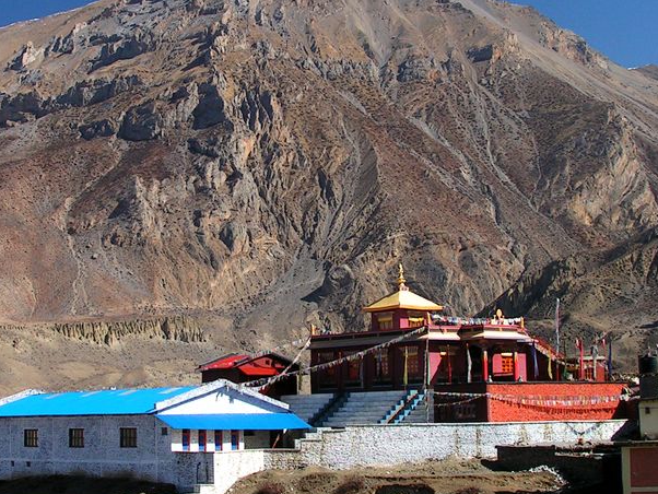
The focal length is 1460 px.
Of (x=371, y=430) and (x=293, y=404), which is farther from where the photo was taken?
(x=293, y=404)

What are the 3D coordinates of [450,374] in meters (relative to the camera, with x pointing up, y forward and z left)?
(-4.62, 53.34, -4.42)

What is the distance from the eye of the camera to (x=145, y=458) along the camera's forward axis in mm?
45877

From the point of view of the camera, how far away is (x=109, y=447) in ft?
156

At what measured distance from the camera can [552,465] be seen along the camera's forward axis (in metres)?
43.1

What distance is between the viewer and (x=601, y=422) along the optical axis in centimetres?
5023

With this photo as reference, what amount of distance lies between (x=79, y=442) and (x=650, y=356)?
18.8 metres

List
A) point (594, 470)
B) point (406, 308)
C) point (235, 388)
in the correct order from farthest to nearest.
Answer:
point (406, 308)
point (235, 388)
point (594, 470)

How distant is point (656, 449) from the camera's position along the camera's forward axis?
1477 inches

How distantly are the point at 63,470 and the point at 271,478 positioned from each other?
29.4ft

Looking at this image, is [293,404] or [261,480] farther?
[293,404]

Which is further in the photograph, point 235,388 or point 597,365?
point 597,365

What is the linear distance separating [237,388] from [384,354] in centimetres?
769

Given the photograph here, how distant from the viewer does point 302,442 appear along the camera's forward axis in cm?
4551

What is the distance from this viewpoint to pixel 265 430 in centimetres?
4770

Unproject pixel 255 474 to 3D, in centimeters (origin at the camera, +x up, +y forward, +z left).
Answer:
(-682, 4410, 221)

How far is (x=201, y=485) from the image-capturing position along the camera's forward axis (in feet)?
140

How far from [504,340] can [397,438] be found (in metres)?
9.08

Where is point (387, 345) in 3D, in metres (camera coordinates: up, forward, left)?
(-3.66, 54.37, -2.16)

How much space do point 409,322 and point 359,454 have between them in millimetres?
11546

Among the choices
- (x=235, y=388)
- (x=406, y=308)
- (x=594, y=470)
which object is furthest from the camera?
(x=406, y=308)

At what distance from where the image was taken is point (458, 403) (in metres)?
50.1

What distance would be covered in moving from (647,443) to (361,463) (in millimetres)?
11045
